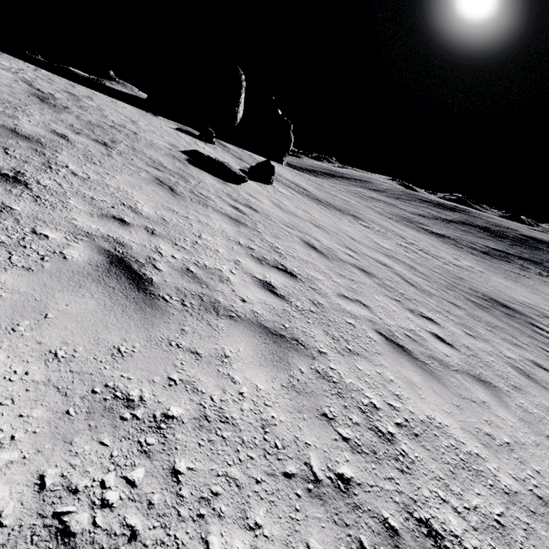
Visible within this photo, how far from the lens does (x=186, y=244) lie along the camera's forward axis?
13.8ft

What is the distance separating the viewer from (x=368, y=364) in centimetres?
359

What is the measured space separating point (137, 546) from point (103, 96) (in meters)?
20.5

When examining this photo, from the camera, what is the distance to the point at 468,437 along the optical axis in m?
3.21

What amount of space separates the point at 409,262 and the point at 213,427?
14556mm

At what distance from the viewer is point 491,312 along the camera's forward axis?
37.3 ft

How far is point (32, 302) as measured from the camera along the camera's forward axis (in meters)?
2.09

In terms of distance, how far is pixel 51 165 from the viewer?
448 cm

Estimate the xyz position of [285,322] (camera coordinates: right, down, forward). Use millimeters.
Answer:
(138, 623, 3531)

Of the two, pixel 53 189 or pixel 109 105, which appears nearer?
pixel 53 189

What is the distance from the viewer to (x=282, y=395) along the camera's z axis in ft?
7.97

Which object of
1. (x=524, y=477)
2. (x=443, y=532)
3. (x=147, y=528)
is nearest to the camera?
(x=147, y=528)

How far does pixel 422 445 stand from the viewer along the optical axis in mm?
2711

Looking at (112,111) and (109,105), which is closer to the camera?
(112,111)

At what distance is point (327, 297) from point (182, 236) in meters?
2.74

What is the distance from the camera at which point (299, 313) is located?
156 inches

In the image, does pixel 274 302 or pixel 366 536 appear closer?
pixel 366 536

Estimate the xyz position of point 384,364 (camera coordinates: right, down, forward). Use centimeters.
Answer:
(153, 126, 381)

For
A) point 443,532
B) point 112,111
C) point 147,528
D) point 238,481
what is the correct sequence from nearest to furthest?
point 147,528 → point 238,481 → point 443,532 → point 112,111

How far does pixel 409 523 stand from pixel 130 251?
3.64 meters

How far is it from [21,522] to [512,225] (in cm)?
8047

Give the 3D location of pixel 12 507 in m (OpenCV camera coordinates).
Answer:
(-1.12, 1.00, 1.17)

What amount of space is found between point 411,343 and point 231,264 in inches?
138
